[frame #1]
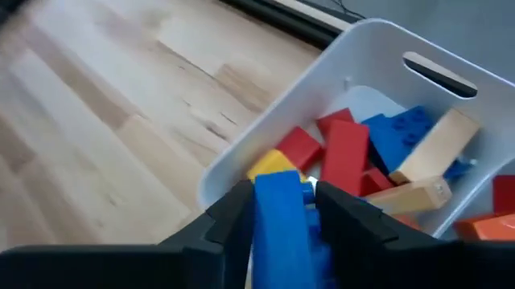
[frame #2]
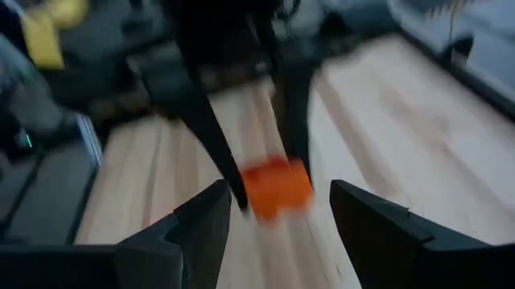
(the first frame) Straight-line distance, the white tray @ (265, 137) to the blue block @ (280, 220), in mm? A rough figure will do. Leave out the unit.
126
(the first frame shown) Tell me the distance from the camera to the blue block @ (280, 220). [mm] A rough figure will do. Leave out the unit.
89
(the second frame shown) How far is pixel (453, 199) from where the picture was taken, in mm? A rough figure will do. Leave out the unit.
314
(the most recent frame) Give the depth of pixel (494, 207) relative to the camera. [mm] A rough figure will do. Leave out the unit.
297
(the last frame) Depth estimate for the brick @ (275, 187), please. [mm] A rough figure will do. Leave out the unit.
136
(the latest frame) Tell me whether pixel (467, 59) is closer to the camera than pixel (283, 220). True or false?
False
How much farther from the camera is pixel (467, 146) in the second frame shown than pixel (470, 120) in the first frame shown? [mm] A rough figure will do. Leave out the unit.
158
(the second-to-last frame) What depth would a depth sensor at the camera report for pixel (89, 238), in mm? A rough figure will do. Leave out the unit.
286
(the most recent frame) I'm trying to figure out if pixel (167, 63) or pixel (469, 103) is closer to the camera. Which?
pixel (167, 63)
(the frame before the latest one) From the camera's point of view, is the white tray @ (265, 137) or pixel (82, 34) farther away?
pixel (82, 34)
